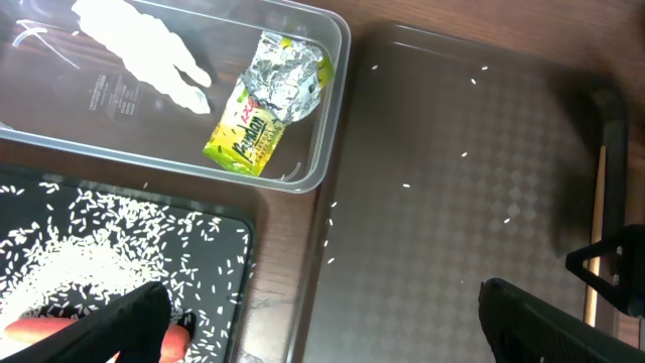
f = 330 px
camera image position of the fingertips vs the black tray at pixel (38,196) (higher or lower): Lower.
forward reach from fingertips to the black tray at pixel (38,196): 18 cm.
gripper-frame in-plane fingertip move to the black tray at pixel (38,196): 25 cm to the left, 6 cm down.
